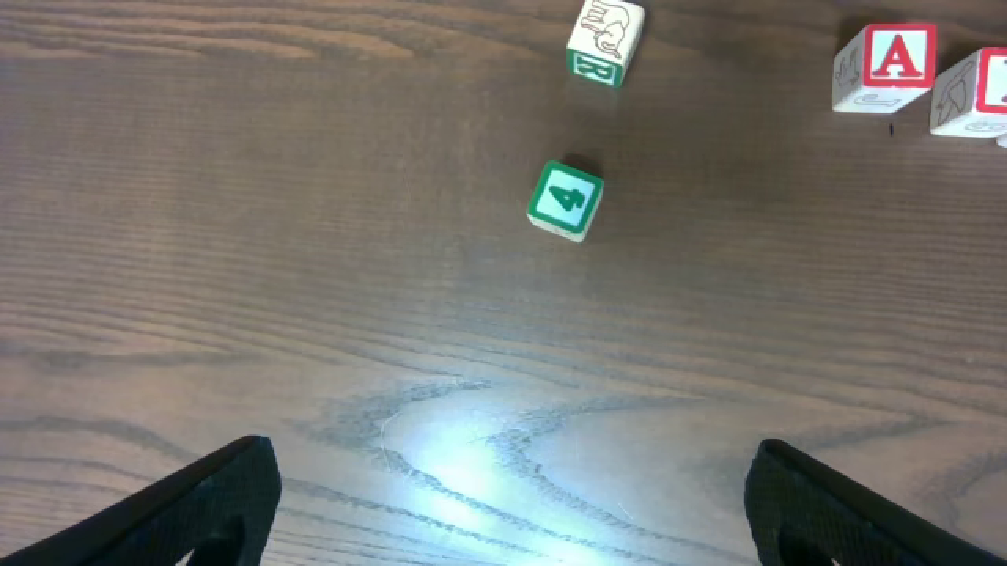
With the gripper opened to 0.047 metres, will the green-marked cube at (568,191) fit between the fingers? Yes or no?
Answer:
Yes.
